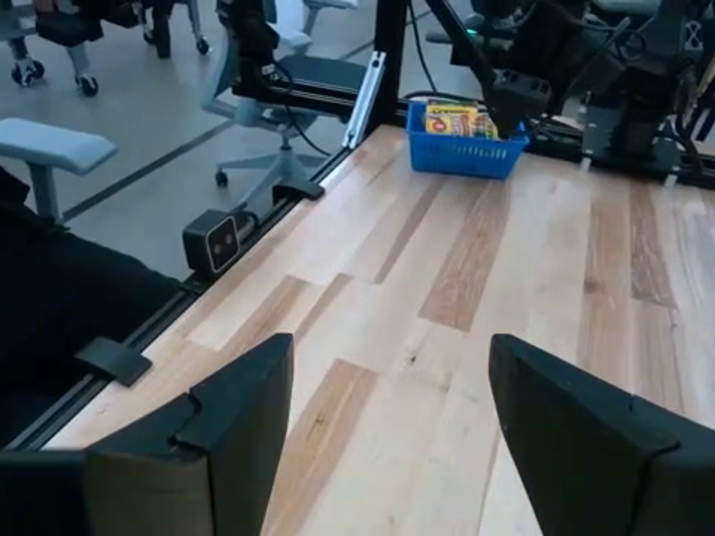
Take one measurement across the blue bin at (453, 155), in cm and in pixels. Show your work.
True size ~ 14.2 cm
Edge pixels: (408, 133), (513, 166)
Size in pixels = sqrt((513 - 408)**2 + (166 - 133)**2) = 110 px
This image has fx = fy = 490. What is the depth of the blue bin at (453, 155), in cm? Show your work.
Depth = focal length * true size / size in pixels = 490 * 14.2 / 110 = 63.3 cm
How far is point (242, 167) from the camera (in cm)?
230.9
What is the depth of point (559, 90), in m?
0.50
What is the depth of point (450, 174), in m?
0.65
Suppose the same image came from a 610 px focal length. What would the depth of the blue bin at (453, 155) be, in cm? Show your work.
Depth = focal length * true size / size in pixels = 610 * 14.2 / 110 = 78.7 cm
